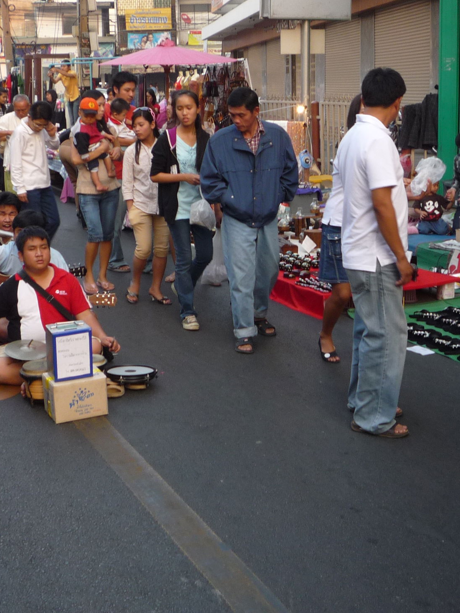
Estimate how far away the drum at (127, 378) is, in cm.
575.8
